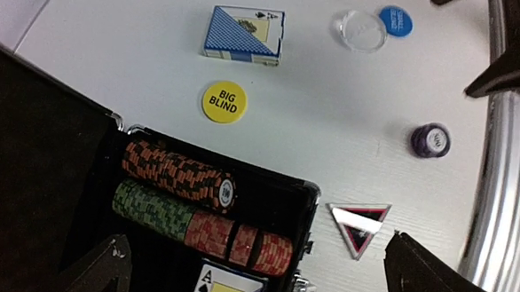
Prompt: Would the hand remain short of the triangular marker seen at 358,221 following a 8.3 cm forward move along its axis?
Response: yes

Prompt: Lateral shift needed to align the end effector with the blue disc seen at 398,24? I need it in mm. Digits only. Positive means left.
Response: -190

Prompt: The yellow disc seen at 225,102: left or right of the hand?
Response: left

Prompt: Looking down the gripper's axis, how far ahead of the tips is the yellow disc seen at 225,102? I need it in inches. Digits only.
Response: 9.7

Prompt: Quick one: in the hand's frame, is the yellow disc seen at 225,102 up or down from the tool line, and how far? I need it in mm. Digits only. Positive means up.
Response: -58

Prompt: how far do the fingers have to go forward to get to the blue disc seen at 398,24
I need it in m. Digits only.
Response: 0.322

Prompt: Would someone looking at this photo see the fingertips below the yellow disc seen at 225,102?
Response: yes

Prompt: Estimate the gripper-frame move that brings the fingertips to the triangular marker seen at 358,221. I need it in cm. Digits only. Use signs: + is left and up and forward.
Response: (-10.4, -15.1, 14.8)

